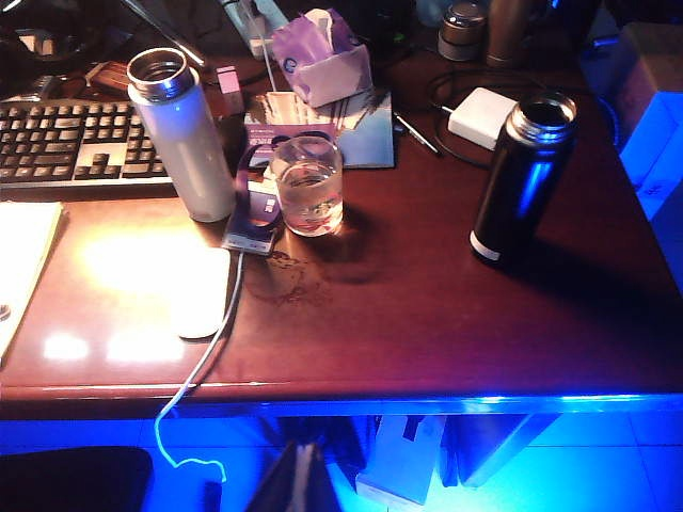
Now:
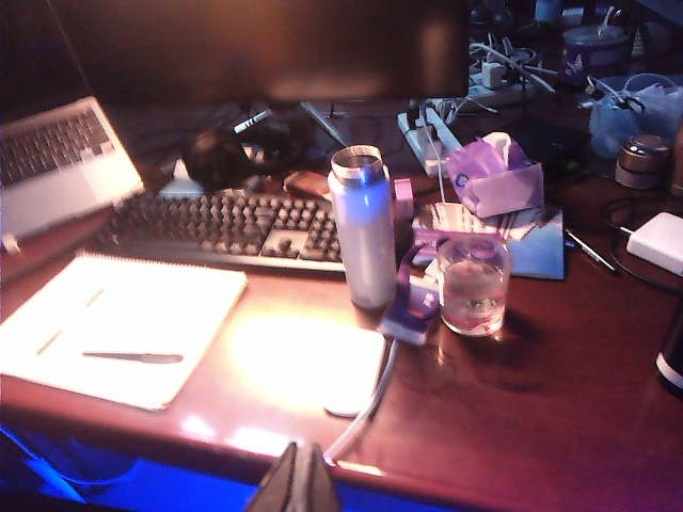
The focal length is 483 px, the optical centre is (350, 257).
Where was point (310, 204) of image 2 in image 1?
[121, 108]
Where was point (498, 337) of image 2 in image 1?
[339, 234]
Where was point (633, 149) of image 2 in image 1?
[452, 21]
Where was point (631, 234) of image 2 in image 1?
[451, 113]
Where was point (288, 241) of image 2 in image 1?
[105, 157]
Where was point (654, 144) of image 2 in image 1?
[471, 14]
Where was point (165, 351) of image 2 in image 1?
out of view
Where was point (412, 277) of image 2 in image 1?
[251, 184]
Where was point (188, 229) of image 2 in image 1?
out of view
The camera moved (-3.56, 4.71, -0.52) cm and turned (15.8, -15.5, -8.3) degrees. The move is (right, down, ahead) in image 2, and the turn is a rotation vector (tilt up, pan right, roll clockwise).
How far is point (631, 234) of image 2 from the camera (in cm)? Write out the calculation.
Same point in image 1: (451, 113)
Lens distortion: small
Without the rotation = (451, 113) rotated by (-15.8, 15.5, 8.3) degrees = (604, 270)
Parallax in y = 270 - 234 = 36 px
Pixels from centre = 270 - 257 = 13 px
Depth = (focal length · move down - pixels from centre · move ahead) / parallax = (483 · 4.71 - 13 · (-0.52)) / 36 = (2274.93 - (-6.76)) / 36 = 2281.69 / 36 = 63.4 cm
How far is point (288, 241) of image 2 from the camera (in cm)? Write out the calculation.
Same point in image 1: (105, 157)
Lens distortion: small
Without the rotation = (105, 157) rotated by (-15.8, 15.5, 8.3) degrees = (262, 273)
Parallax in y = 273 - 241 = 32 px
Pixels from centre = 273 - 257 = 16 px
Depth = (focal length · move down - pixels from centre · move ahead) / parallax = (483 · 4.71 - 16 · (-0.52)) / 32 = (2274.93 - (-8.32)) / 32 = 2283.25 / 32 = 71.4 cm
